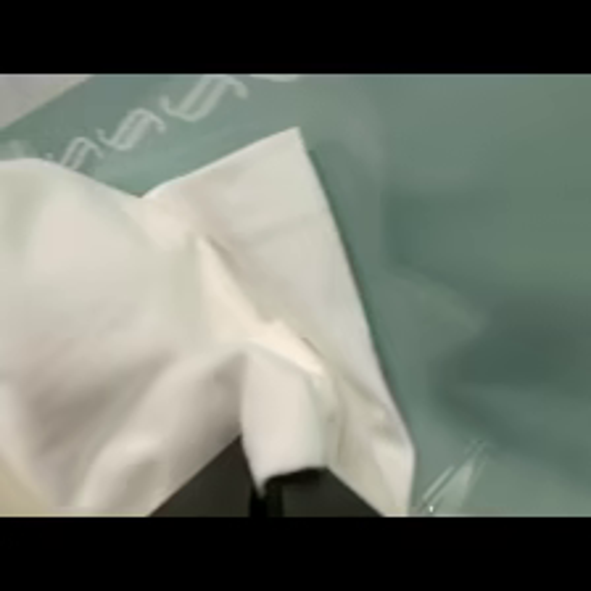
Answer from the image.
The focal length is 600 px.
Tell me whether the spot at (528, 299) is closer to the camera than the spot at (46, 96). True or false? true
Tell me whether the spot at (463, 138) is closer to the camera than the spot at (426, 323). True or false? true
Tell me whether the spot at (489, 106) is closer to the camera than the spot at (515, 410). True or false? true
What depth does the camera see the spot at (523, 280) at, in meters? I'd estimate 0.131 meters.
